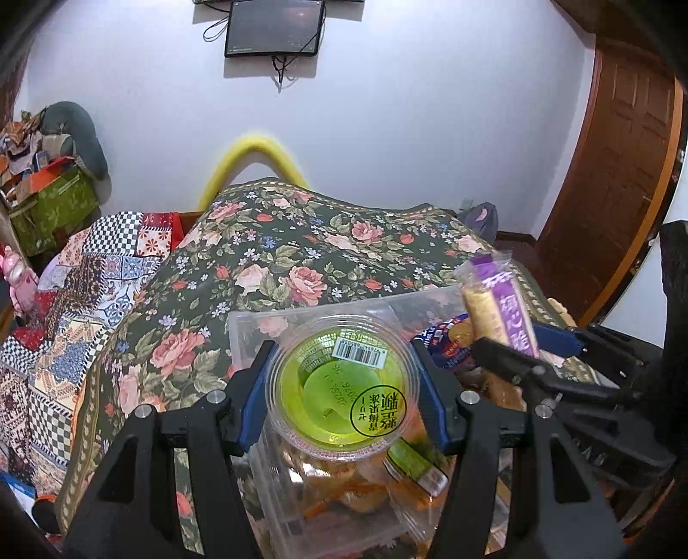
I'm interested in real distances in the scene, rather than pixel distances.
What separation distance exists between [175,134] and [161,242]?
71.6cm

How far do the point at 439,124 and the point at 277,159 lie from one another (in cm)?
85.1

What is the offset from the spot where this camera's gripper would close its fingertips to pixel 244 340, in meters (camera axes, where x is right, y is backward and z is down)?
(-0.064, -0.027, 0.005)

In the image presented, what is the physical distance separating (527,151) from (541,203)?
1.781 ft

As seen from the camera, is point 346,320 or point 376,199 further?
point 376,199

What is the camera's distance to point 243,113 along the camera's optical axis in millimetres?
961

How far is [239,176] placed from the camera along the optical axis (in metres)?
1.15

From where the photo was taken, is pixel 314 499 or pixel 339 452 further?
pixel 314 499

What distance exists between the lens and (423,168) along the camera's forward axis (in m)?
1.33

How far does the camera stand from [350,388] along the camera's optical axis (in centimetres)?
9.0

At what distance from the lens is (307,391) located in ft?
0.30

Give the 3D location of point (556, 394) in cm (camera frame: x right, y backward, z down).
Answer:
(9.2, -7.9, 5.1)

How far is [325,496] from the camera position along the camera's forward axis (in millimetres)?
111

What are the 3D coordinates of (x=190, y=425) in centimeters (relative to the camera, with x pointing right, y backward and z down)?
(-4.4, -5.8, 4.2)

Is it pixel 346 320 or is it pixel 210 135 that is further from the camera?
pixel 210 135

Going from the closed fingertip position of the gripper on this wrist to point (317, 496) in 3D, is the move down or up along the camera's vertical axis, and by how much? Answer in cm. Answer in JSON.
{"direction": "down", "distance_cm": 8.9}

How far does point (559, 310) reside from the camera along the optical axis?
14.16 inches

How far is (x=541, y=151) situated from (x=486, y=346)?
1972 mm

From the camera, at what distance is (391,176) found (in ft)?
4.37

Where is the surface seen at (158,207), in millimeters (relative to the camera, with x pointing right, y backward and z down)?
(-1002, -1125, -377)

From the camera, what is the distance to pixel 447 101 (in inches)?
42.06

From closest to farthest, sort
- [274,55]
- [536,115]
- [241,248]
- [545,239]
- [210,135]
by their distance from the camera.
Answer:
[241,248], [274,55], [210,135], [536,115], [545,239]

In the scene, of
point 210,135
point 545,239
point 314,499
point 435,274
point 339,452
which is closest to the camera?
point 339,452

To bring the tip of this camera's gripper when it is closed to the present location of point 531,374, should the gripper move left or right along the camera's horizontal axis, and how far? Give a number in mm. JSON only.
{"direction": "right", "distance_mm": 87}

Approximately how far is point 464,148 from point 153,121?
1643 millimetres

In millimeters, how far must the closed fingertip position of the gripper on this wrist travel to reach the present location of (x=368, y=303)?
73

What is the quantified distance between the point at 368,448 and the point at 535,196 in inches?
86.27
